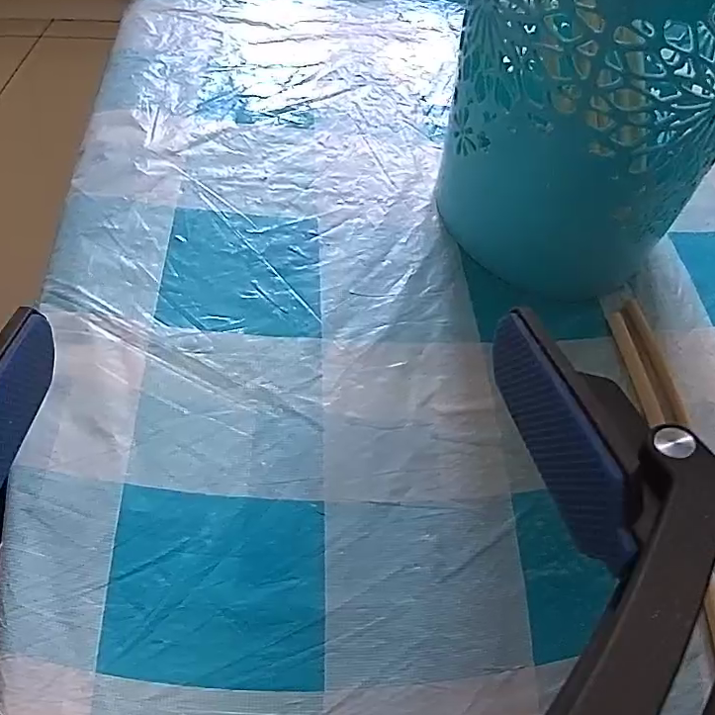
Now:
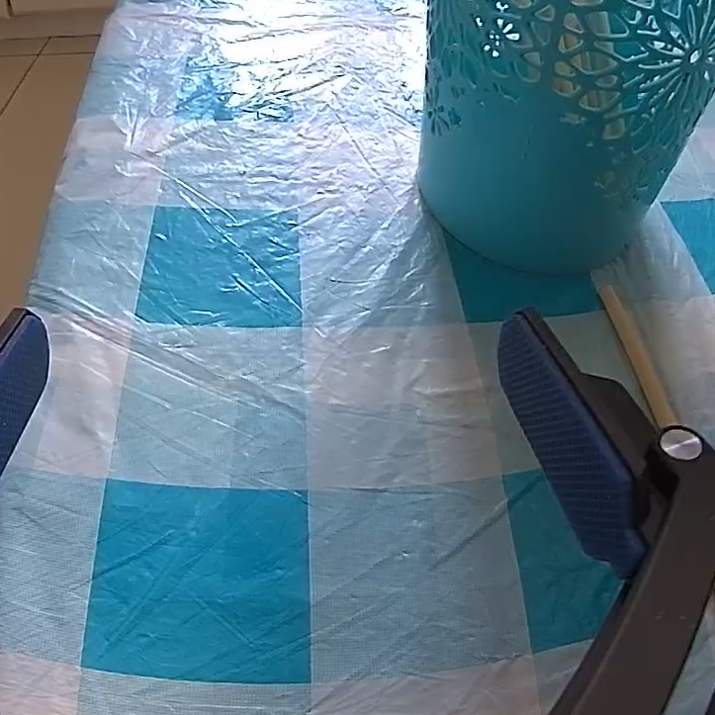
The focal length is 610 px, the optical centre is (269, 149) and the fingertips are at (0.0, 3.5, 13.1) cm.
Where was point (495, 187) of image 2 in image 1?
[515, 210]
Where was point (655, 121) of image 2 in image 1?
[678, 158]
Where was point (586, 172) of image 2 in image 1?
[607, 203]
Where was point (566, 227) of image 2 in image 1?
[579, 254]
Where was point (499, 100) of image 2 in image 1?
[532, 128]
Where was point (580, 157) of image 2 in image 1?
[603, 188]
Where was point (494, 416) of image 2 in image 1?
[503, 434]
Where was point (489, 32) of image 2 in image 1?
[528, 61]
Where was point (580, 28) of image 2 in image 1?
[619, 65]
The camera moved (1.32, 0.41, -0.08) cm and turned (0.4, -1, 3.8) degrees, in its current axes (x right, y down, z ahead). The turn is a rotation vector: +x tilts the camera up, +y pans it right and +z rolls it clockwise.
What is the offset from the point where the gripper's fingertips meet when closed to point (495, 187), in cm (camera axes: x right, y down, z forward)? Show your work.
Same point in image 1: (515, 210)
Lens distortion: too large to triangulate
Depth by eye ≈ 19.6 cm
Right of the camera ≈ 7.7 cm
Down from the camera ≈ 1.3 cm
Offset = (right, down, depth) - fingertips = (7.7, 1.3, 19.6) - (0.0, 3.5, 13.1) = (7.7, -2.2, 6.5) cm
Would closing now pinch that exact spot? no
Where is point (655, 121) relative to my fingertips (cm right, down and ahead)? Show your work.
Same point in image 1: (678, 158)
Lens distortion: too large to triangulate
Depth by eye ≈ 15.6 cm
Right of the camera ≈ 11.5 cm
Down from the camera ≈ -0.8 cm
Offset = (right, down, depth) - fingertips = (11.5, -0.8, 15.6) - (0.0, 3.5, 13.1) = (11.5, -4.3, 2.5) cm
Would closing now pinch that exact spot? no
